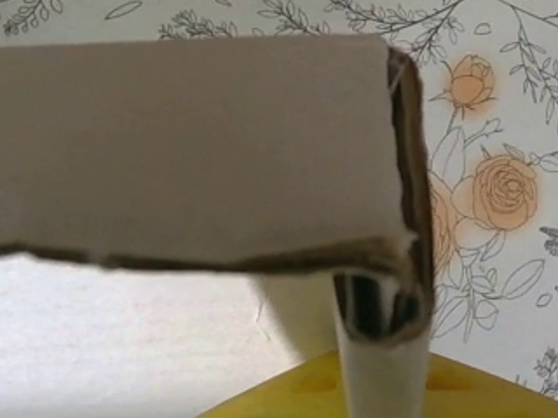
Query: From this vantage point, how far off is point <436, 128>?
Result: About 222 mm.
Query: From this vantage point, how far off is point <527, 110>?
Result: About 231 mm.
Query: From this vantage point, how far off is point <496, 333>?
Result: About 226 mm.
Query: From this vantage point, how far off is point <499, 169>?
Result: About 228 mm.
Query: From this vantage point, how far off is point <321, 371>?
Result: About 86 mm.
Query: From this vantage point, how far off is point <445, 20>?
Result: About 224 mm.
